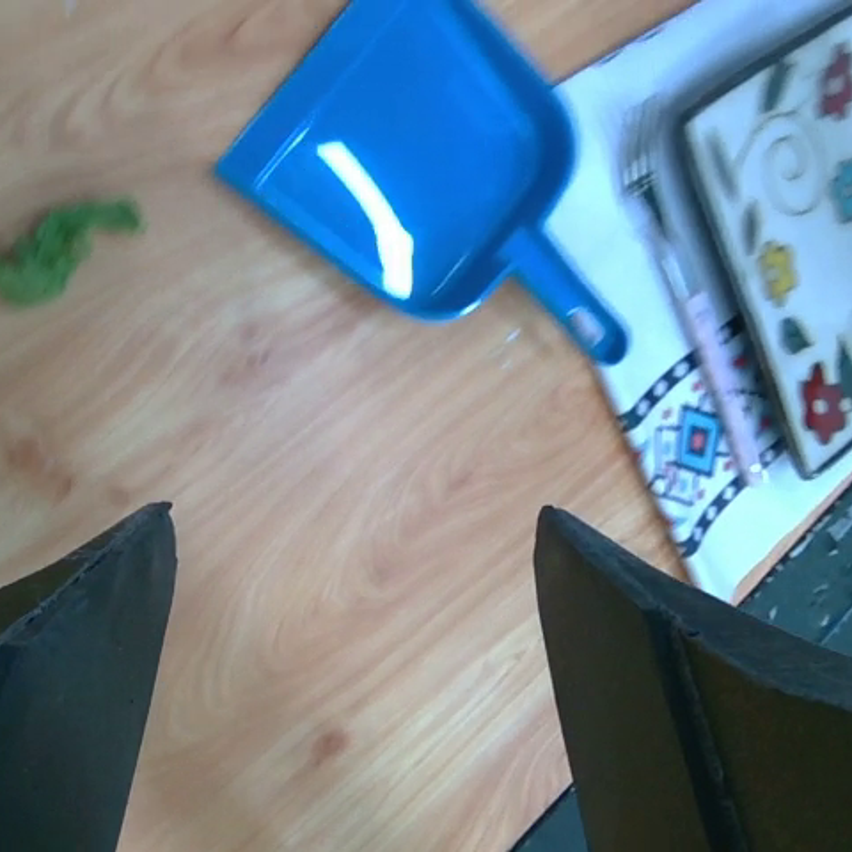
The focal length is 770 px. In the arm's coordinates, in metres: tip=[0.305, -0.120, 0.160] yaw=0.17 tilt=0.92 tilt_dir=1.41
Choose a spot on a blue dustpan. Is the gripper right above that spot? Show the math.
Blue dustpan: pixel (405, 149)
Spot straight below the gripper: (190, 460)
Gap right in the picture ≈ 0.087 m
Gap up in the picture ≈ 0.128 m
Picture right, in the arm's axes = (cos(yaw), sin(yaw)) = (cos(0.17), sin(0.17)) = (0.986, 0.169)
Picture up, in the arm's axes = (-sin(yaw), cos(yaw)) = (-0.169, 0.986)
Move = gap right × picture right + gap up × picture up = 0.087 × (0.986, 0.169) + 0.128 × (-0.169, 0.986) = (0.064, 0.141) m
Target = tip + move = (0.305, -0.120) + (0.064, 0.141) = (0.369, 0.021) m
Distance to move = √(0.064² + 0.141²) = 0.155 m
Lined up (within 0.02 m)? 0.155 ≥ 0.02, so no
